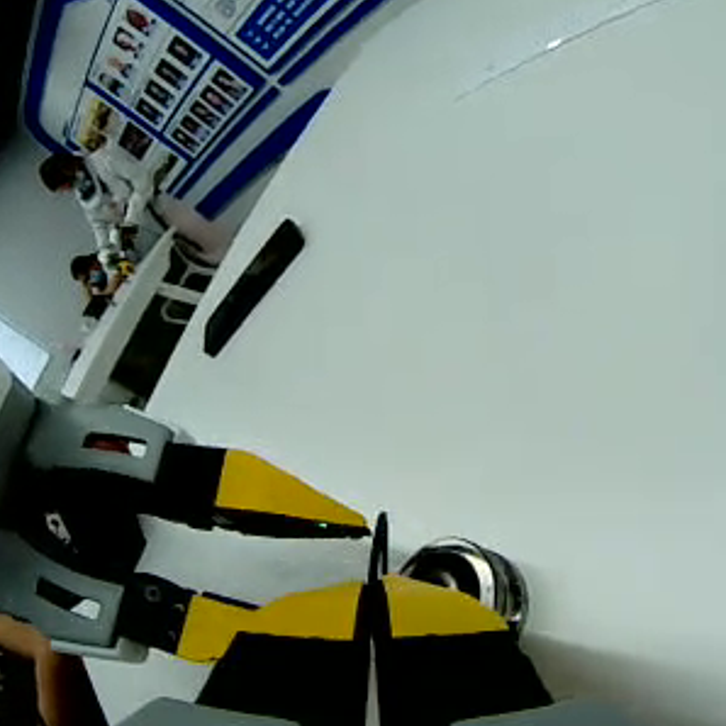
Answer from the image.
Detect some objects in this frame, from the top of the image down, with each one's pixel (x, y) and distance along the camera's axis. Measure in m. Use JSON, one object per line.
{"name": "black smartphone", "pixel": [286, 242], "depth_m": 0.483}
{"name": "round metal object", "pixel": [466, 566], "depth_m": 0.137}

